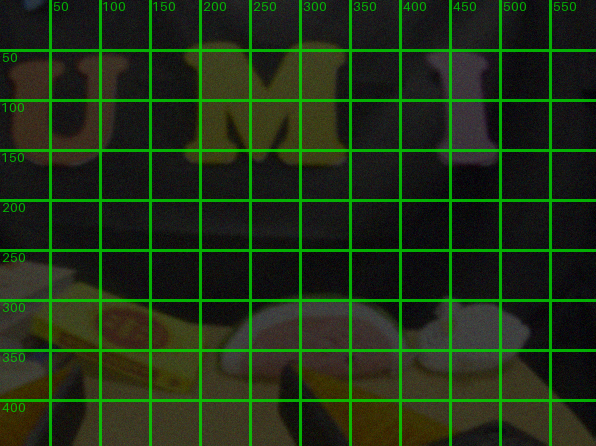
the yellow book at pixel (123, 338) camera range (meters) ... 0.532
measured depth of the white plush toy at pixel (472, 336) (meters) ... 0.585
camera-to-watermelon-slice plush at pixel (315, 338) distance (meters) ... 0.578
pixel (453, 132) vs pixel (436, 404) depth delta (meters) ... 0.333
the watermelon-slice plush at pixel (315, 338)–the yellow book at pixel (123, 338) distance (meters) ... 0.288
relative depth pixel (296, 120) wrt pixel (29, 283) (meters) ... 0.247
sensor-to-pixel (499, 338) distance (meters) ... 0.575
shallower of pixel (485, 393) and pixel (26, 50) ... pixel (485, 393)
